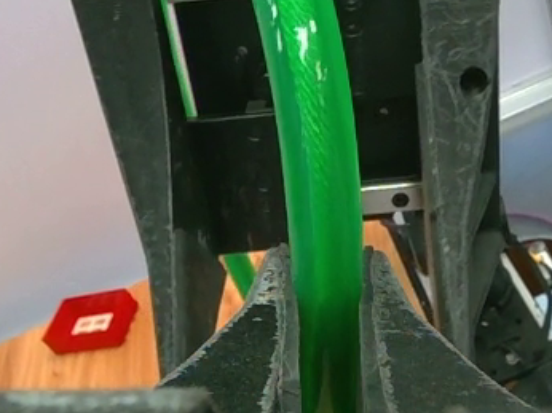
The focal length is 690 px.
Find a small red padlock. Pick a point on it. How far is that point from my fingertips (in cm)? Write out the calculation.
Where the fingertips would meet: at (333, 261), depth ≈ 14.9 cm
Small red padlock: at (90, 326), depth ≈ 82.6 cm
Forward = object depth - fingertip depth = 82.6 - 14.9 = 67.7 cm
Right of the fingertips ≈ -29.8 cm
Down from the fingertips ≈ 15.7 cm
Distance = √(forward² + right² + down²) = √(67.7² + (-29.8)² + 15.7²) = 75.6 cm
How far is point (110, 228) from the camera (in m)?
0.905
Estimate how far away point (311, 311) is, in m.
0.108
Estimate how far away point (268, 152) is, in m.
0.207
